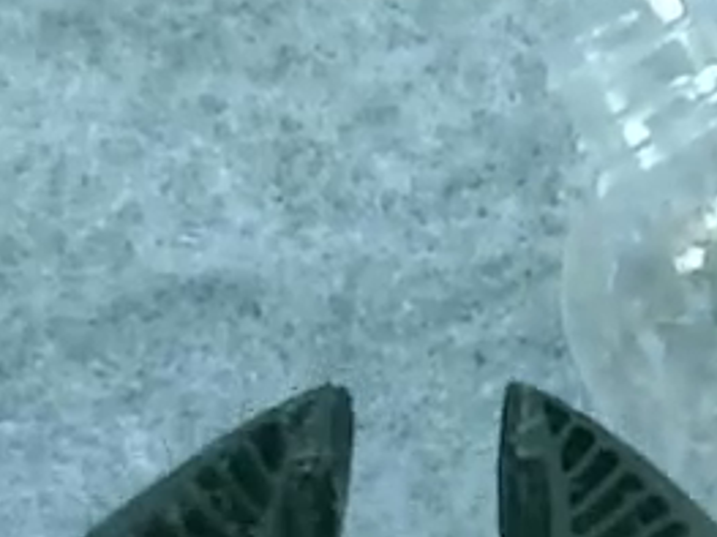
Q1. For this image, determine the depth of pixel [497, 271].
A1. 14.1 cm

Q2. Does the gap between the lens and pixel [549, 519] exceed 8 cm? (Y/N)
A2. Y

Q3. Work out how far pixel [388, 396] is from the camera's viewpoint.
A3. 13.9 cm

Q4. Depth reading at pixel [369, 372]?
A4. 13.9 cm

